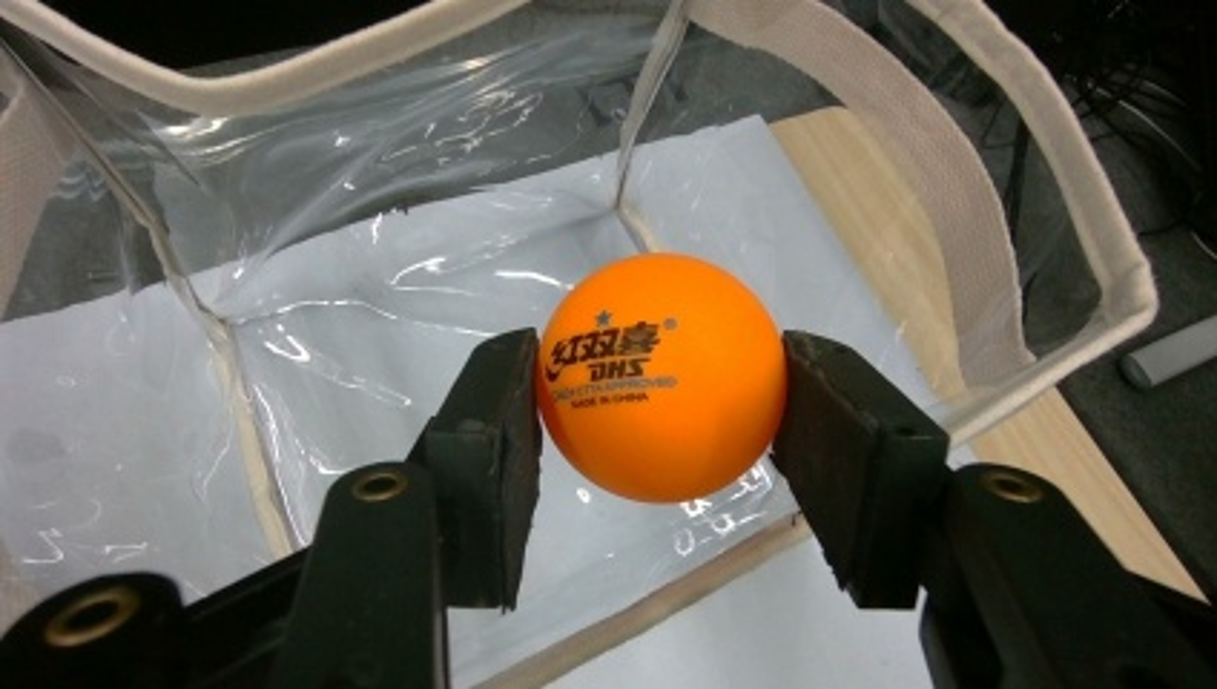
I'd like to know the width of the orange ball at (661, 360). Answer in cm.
3.1 cm

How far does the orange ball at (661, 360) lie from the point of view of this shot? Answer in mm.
69 mm

